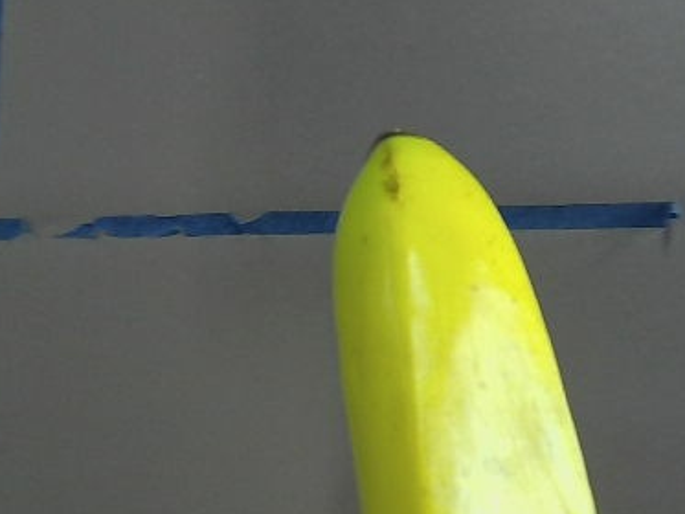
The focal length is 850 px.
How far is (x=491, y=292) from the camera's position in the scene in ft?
0.469

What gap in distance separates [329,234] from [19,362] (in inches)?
6.03

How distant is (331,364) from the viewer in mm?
352

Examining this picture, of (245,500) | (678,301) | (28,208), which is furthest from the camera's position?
(28,208)

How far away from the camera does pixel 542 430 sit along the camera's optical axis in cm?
13.4

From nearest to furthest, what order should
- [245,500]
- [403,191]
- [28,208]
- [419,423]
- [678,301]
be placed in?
[419,423] → [403,191] → [678,301] → [245,500] → [28,208]

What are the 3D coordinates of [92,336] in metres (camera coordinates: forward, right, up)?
(0.384, -0.110, -0.036)

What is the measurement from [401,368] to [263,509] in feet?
0.765

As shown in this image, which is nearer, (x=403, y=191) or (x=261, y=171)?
(x=403, y=191)

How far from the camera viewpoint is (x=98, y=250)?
15.40 inches

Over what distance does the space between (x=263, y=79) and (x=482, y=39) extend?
0.318ft

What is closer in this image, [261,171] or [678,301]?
[678,301]

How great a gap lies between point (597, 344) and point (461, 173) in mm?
185

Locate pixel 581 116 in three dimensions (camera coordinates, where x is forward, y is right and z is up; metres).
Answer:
(0.342, 0.097, 0.057)

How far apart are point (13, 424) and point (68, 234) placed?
0.089m

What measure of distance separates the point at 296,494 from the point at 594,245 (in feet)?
0.517

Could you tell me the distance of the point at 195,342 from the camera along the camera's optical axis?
1.215 ft

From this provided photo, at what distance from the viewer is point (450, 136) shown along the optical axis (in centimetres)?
35.6

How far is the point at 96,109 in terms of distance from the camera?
1.329ft

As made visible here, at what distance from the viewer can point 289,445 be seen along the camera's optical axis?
0.350m

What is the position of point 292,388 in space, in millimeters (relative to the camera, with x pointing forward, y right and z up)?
(354, -21, -55)

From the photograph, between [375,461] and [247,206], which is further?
[247,206]

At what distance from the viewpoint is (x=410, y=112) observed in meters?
0.363
